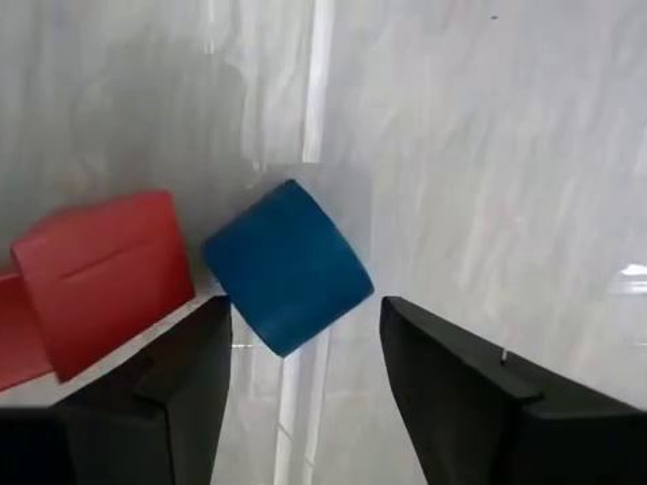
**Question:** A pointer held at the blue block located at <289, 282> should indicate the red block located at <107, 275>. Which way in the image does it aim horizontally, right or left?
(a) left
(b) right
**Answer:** a

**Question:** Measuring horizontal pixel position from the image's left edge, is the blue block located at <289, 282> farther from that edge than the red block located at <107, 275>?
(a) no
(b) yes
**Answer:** b

